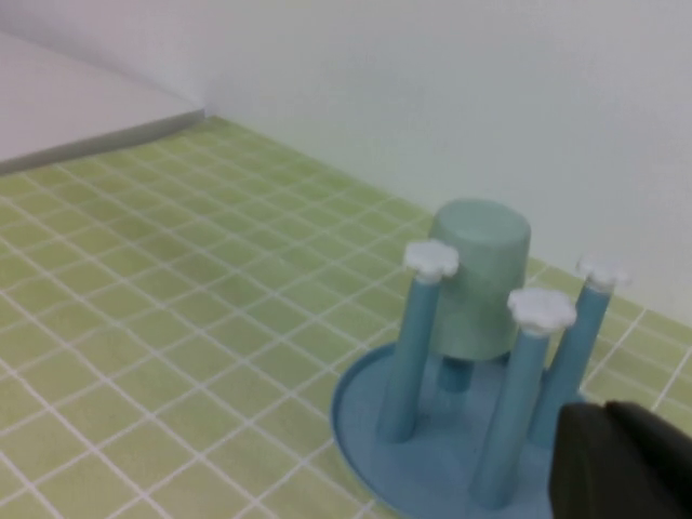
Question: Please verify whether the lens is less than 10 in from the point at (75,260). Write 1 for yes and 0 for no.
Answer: 0

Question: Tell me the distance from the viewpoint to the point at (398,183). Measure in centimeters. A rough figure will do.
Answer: 74 cm

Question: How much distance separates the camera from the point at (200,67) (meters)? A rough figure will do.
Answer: 0.91 m

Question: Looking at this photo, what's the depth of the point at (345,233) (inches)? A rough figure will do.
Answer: 26 in

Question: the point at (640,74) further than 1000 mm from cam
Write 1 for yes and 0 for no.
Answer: 0

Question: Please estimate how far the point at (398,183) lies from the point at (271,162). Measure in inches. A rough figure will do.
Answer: 6 in

